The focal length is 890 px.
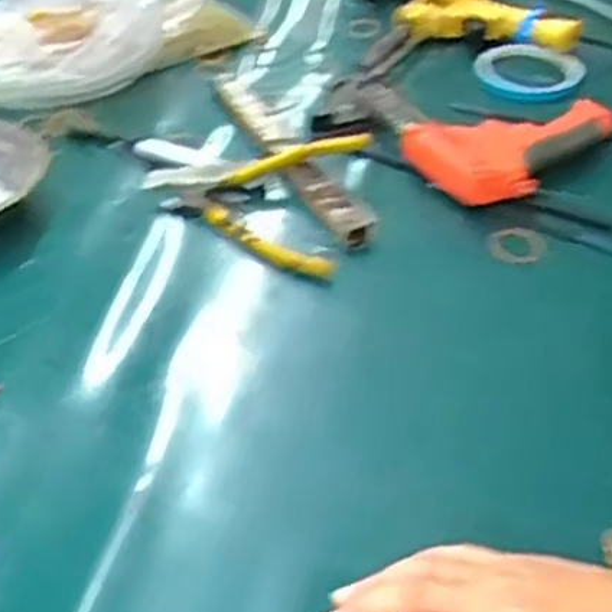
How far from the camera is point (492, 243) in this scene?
627 mm

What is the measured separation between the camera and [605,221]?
0.649 m

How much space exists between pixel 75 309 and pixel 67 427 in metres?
0.106

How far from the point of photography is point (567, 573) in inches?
16.57

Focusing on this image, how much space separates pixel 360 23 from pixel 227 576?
1.824 feet

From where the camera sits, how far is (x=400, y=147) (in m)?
0.685

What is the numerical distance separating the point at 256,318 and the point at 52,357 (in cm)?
13.1

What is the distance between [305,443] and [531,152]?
0.303m

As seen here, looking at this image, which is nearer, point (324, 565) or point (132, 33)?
point (324, 565)

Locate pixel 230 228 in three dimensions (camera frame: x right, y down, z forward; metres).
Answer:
(-0.054, -0.055, 0.631)

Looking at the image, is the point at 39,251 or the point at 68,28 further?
the point at 68,28

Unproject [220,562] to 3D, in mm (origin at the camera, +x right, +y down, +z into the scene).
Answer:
(-43, 128, 443)

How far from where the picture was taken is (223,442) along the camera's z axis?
1.654 ft

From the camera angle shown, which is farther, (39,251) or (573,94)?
(573,94)

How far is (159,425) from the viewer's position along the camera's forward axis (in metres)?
0.504

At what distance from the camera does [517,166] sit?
65.0 cm

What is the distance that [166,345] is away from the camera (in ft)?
1.802

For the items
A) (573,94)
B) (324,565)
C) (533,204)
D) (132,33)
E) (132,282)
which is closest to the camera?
(324,565)

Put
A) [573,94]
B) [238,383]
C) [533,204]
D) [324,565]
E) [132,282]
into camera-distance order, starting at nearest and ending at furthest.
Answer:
[324,565], [238,383], [132,282], [533,204], [573,94]

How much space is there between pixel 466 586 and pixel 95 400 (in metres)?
0.233

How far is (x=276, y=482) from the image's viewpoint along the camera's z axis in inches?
19.29

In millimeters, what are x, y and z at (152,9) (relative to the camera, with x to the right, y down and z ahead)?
(-124, -239, 713)

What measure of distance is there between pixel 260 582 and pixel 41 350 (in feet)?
0.691
